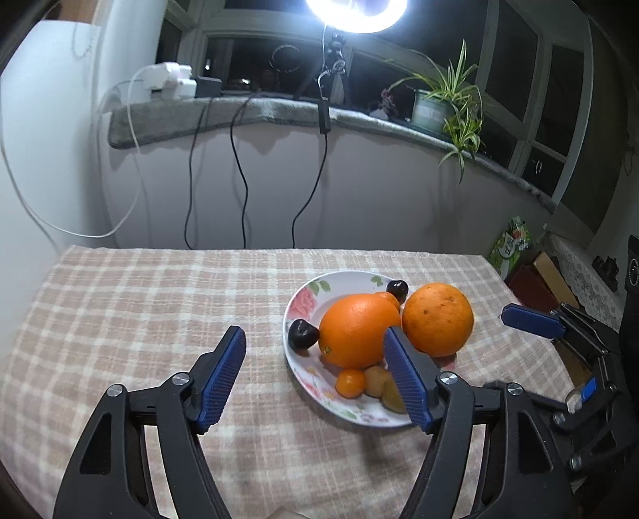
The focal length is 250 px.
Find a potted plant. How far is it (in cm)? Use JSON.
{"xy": [449, 109], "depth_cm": 43.5}
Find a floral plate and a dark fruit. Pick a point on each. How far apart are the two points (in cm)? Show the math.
Floral plate: at (309, 303), depth: about 24.4 cm
Dark fruit: at (302, 334), depth: about 18.8 cm
Offset across the image: about 1.7 cm
Depth offset = 24.4 - 18.8 = 5.6 cm
Distance = sqrt(offset across the image^2 + depth offset^2) = sqrt(1.7^2 + 5.6^2) = 5.9 cm
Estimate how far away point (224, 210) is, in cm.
47.3
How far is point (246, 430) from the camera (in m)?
0.156
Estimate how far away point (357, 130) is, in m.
0.416
